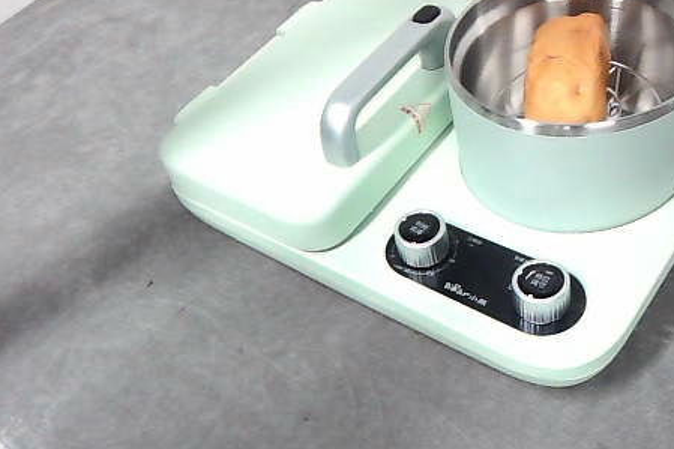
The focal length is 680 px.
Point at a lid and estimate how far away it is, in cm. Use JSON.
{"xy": [242, 156], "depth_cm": 46.3}
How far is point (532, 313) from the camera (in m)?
0.382
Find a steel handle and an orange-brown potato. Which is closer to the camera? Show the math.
Steel handle: at (422, 33), depth: about 44.8 cm
Orange-brown potato: at (566, 78), depth: about 38.7 cm
Depths: 38.7 < 44.8
Answer: orange-brown potato
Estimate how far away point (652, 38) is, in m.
0.412
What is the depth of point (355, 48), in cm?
51.2
